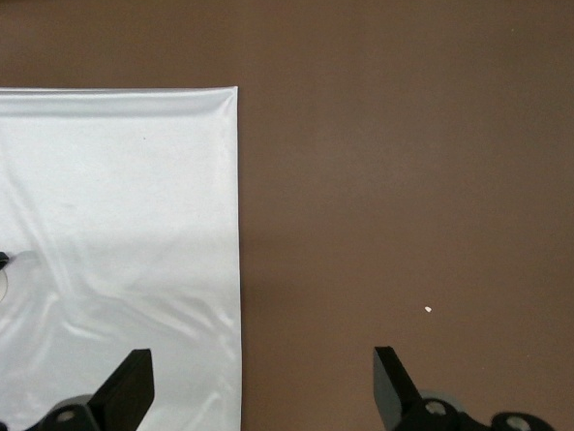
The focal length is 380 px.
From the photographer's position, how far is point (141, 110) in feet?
1.937

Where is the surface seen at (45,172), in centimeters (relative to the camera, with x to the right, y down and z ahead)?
(-38.8, -6.8, 59.9)

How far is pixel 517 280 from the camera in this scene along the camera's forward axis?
596 mm

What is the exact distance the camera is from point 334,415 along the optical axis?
0.615 meters

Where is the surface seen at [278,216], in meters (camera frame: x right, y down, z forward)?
(-0.014, 0.002, 0.599)

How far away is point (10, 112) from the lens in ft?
1.946

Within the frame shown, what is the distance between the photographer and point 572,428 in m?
0.607

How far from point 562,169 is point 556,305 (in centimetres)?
22.0

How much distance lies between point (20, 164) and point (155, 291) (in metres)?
0.296

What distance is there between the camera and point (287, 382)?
0.613 m

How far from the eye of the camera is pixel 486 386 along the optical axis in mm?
607

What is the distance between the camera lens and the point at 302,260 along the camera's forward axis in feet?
1.975

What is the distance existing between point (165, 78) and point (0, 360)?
21.15 inches

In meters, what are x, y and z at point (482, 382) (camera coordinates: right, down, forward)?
(0.321, 0.273, 0.606)

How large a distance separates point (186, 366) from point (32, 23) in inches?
23.63

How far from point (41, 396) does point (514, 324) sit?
78.9cm

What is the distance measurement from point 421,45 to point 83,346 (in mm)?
728

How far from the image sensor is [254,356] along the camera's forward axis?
61.2cm
